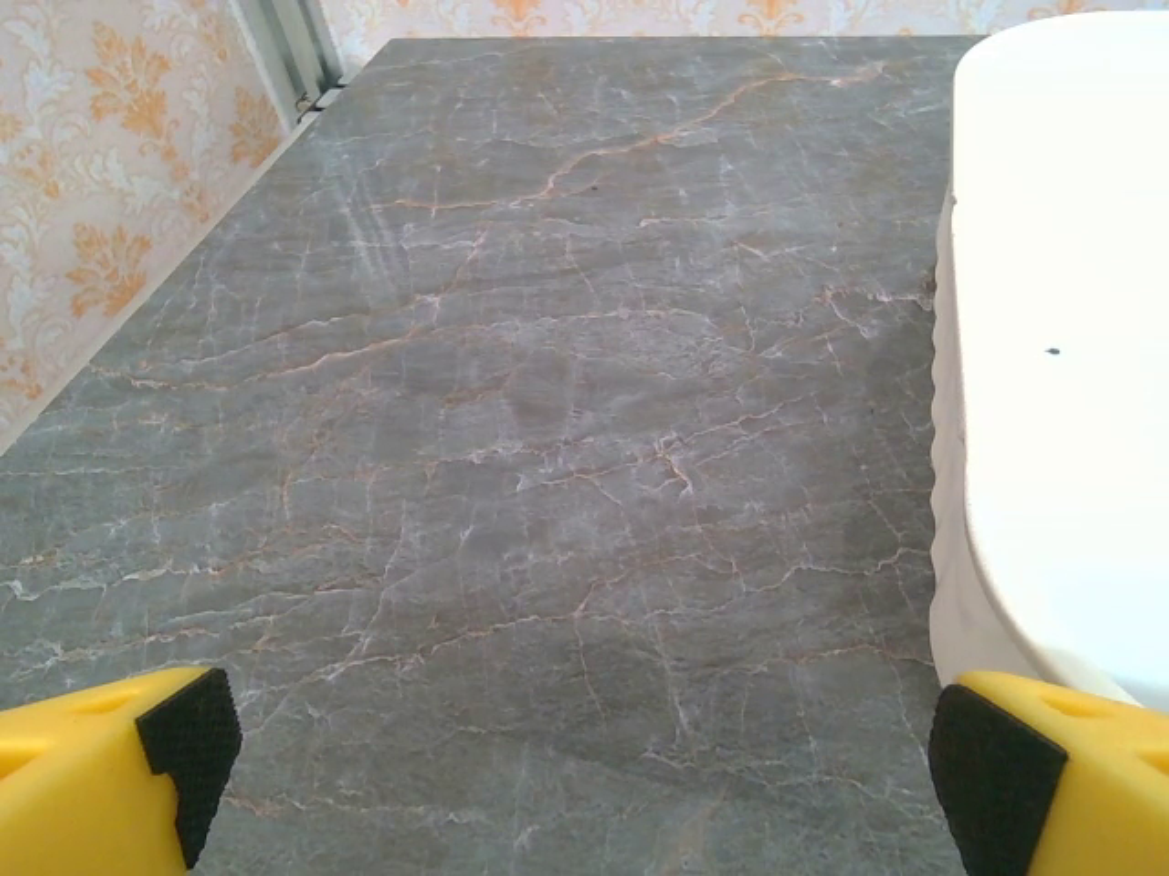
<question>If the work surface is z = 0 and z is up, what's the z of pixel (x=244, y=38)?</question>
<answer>Around 1.7cm</answer>
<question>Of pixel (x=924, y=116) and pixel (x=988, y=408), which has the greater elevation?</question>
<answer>Pixel (x=988, y=408)</answer>
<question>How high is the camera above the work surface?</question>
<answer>Around 16.8cm</answer>
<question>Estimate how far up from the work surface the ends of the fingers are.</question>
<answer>Around 7.4cm</answer>
